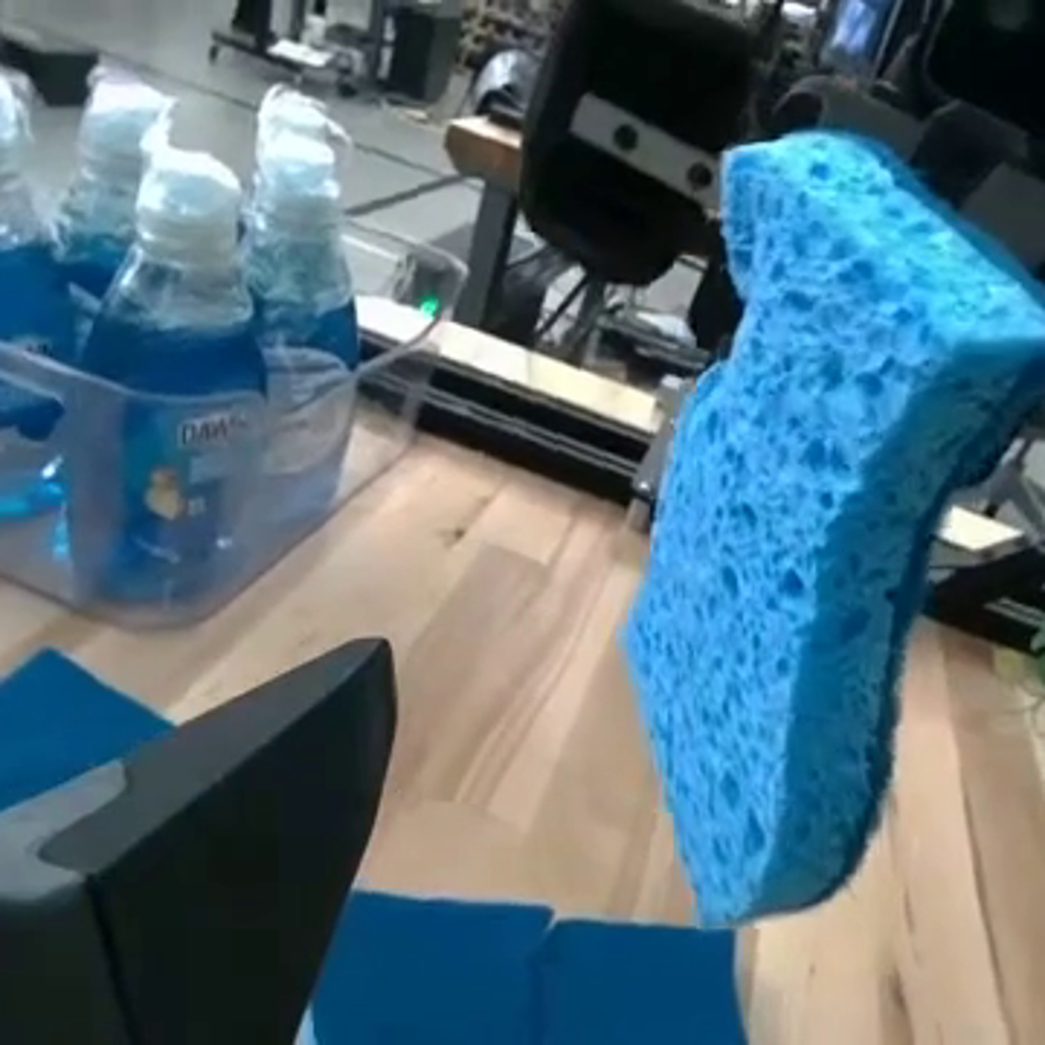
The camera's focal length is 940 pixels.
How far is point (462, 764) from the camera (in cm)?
35.5
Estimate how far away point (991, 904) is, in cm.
37.5
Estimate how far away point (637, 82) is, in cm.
21.4
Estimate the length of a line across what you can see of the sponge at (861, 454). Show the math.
Real size ≈ 9.1 cm
Opposite edges: (762, 913), (919, 190)
Size in pixels = √((919 - 762)² + (913 - 190)²) = 740 px
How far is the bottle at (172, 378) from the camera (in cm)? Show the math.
Real size ≈ 16.8 cm
Opposite edges: (154, 603), (192, 152)
Size in pixels = √((192 - 154)² + (603 - 152)²) = 453 px
Depth = focal length × real size / size in pixels = 940 × 16.8 / 453 = 34.9 cm
